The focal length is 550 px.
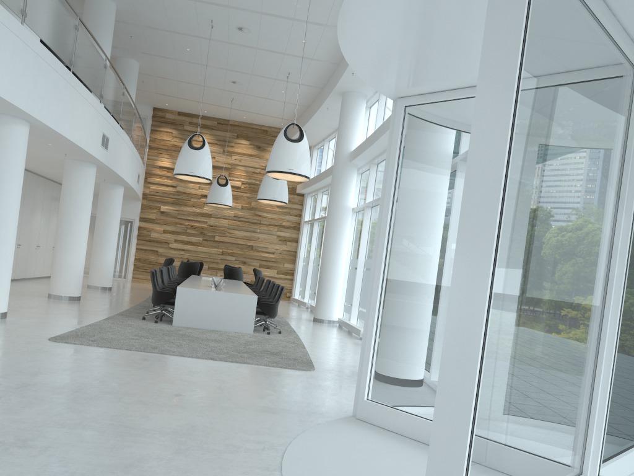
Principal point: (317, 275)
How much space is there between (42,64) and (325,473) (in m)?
7.60

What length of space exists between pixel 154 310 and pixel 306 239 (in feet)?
33.4

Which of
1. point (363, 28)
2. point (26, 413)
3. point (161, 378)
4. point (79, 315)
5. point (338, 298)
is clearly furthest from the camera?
point (338, 298)

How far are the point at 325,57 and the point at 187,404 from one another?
11.1 metres

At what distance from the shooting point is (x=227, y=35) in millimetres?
13204

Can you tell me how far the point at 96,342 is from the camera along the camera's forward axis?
752cm

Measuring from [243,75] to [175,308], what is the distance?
868 cm

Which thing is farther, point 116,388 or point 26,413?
point 116,388

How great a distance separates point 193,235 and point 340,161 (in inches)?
345

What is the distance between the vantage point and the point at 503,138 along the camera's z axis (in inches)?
88.4

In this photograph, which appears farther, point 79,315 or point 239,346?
point 79,315

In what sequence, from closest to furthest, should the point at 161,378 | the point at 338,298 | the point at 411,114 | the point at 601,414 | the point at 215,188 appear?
the point at 601,414
the point at 411,114
the point at 161,378
the point at 338,298
the point at 215,188

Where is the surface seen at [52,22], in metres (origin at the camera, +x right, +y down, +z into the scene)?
(-4.09, -3.92, 8.51)

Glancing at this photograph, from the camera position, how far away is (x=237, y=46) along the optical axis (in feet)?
45.3

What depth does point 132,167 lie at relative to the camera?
1565cm

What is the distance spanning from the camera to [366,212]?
1384 cm

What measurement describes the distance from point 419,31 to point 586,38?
193 centimetres

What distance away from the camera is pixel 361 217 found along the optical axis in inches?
580

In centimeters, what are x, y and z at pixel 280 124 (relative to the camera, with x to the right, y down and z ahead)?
(-138, -579, 2095)

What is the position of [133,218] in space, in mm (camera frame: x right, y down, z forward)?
(-6986, -2190, 20895)

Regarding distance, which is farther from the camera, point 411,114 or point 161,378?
point 161,378

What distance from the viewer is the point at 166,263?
1803cm

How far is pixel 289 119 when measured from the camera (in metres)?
20.1
